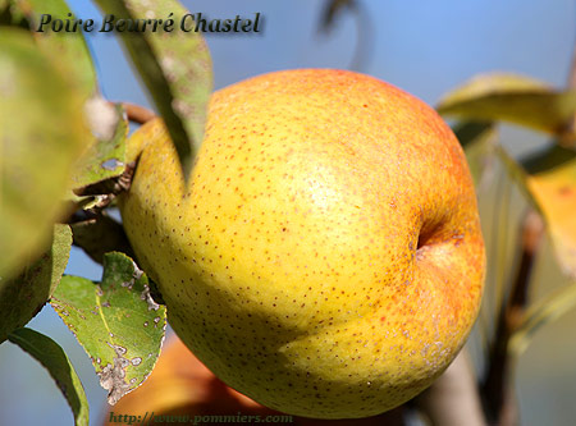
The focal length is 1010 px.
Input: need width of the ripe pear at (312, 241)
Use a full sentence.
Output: The true width of the ripe pear at (312, 241) is 7.8cm.
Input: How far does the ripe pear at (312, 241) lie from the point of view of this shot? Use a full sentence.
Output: The distance between the lens and the ripe pear at (312, 241) is 19.8cm.
